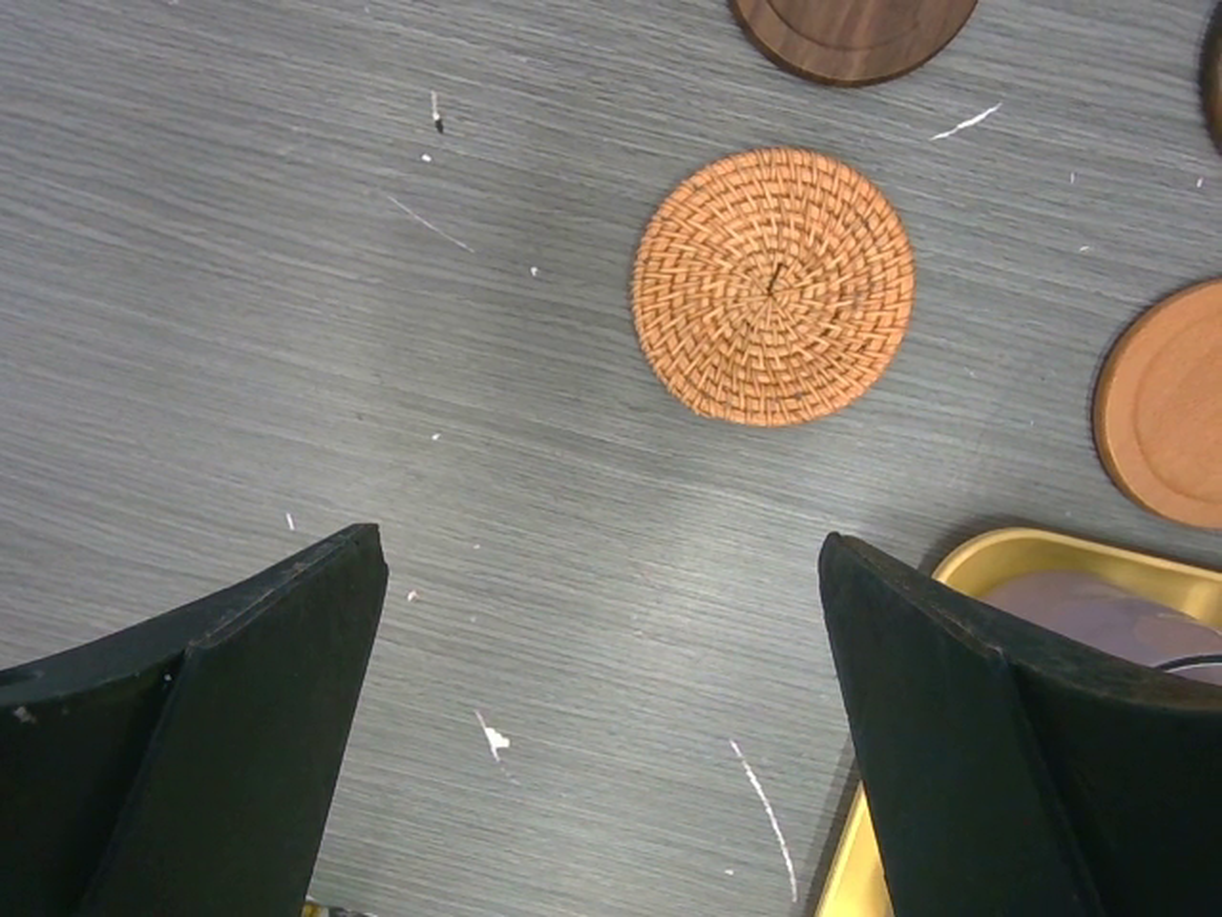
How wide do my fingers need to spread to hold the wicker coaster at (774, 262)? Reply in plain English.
The real width of the wicker coaster at (774, 262) is roughly 3.9 inches.
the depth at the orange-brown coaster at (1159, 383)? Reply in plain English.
From the viewpoint of this photo, the orange-brown coaster at (1159, 383) is 10.3 inches away.
